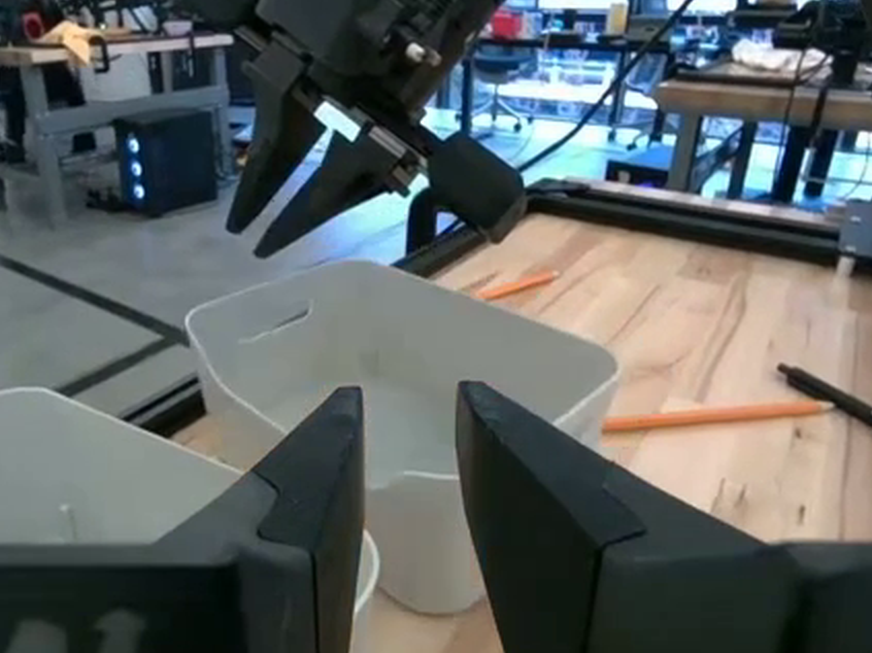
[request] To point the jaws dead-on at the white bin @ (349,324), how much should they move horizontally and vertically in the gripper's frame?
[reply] To center the white bin @ (349,324) on the tool axis, the gripper moves 0.9 centimeters to the left and 11.1 centimeters down.
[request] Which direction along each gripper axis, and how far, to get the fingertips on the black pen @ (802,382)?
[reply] The hand-frame displacement from the fingertips to the black pen @ (802,382) is 28.8 centimeters to the right, 14.5 centimeters down and 29.3 centimeters forward.
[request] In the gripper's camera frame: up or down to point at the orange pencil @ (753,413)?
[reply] Head down to aim at the orange pencil @ (753,413).
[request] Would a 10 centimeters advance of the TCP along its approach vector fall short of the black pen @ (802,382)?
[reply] yes
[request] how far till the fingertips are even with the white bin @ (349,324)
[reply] The white bin @ (349,324) is 31.1 centimeters ahead.
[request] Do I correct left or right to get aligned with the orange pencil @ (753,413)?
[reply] That's right.
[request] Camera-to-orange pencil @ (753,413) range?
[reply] 40.6 centimeters from the camera.
